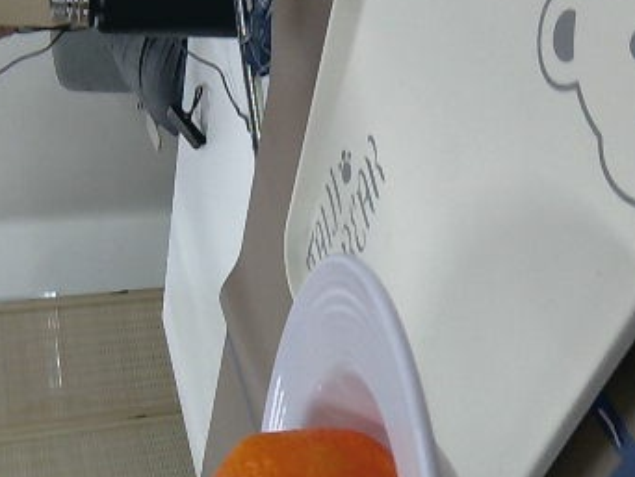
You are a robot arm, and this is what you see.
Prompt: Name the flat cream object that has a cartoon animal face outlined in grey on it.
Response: A tray

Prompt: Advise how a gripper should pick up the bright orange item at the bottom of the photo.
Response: Grasp it gently around its sides so that it isn't squashed and doesn't roll away.

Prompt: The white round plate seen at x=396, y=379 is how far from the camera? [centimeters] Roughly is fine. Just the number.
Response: 17

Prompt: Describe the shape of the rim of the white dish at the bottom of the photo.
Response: The rim is round, looking like an oval from this angle.

